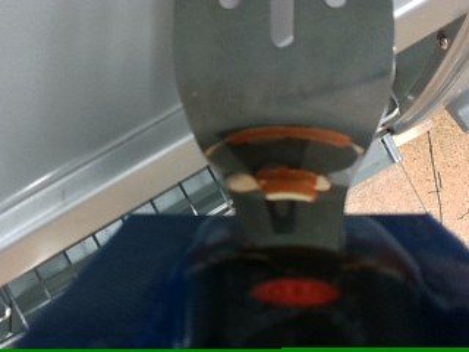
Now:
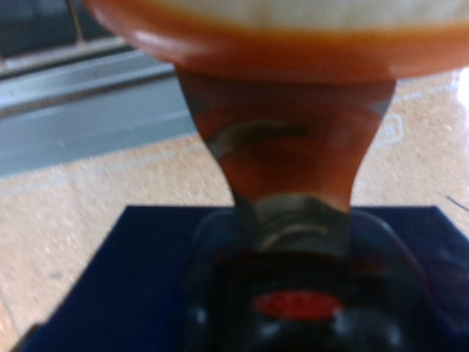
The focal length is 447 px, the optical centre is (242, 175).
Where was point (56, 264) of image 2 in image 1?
out of view
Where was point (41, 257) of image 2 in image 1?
out of view
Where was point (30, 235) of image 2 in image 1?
out of view
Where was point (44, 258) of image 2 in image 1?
out of view
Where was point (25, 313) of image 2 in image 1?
out of view
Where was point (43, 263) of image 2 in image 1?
out of view
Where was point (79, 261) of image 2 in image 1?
out of view
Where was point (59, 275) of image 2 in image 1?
out of view
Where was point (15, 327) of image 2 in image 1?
out of view
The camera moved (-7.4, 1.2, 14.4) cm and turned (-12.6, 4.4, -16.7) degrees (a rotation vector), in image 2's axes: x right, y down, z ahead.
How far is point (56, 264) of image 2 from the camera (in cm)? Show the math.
Match in image 1: out of view, so can't triangulate
Estimated depth: about 24.2 cm
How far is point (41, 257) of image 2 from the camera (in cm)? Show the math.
Match in image 1: out of view, so can't triangulate
Estimated depth: about 24.1 cm
